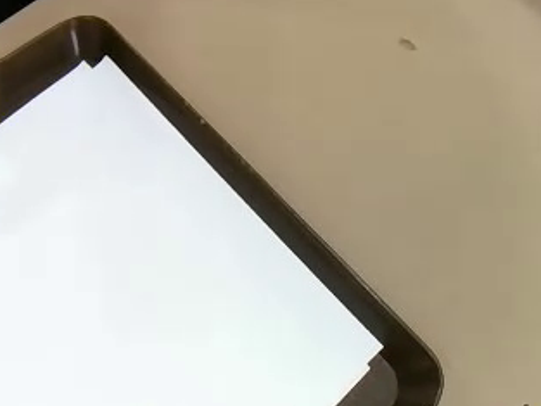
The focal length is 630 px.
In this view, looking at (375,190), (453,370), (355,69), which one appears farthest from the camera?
(355,69)

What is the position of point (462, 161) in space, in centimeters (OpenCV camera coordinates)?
(15.7, -3.5, 49.7)

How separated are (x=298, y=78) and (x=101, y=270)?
0.219 m

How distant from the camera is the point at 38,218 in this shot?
0.410 metres

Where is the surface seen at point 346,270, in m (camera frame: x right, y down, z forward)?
(0.051, 0.045, 0.415)

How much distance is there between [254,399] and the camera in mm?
387

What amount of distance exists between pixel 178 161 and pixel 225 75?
0.089 metres

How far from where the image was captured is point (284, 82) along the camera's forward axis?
1.624ft

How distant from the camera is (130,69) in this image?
1.498 ft

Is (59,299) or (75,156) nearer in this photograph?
(59,299)

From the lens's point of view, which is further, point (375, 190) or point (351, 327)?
point (375, 190)

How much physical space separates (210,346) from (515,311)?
0.236 meters

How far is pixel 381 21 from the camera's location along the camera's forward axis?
0.543 m

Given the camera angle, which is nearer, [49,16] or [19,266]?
[19,266]

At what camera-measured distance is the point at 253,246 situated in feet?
1.407

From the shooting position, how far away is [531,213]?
19.30 inches

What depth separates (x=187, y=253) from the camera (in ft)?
1.376

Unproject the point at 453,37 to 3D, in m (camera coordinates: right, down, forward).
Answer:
(0.169, -0.157, 0.553)

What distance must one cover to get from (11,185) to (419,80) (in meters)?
0.341

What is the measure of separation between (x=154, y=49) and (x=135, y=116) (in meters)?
0.068

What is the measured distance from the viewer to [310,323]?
0.414 metres

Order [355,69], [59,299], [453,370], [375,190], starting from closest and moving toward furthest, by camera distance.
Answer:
[59,299], [453,370], [375,190], [355,69]

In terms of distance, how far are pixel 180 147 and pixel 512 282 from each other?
274 mm
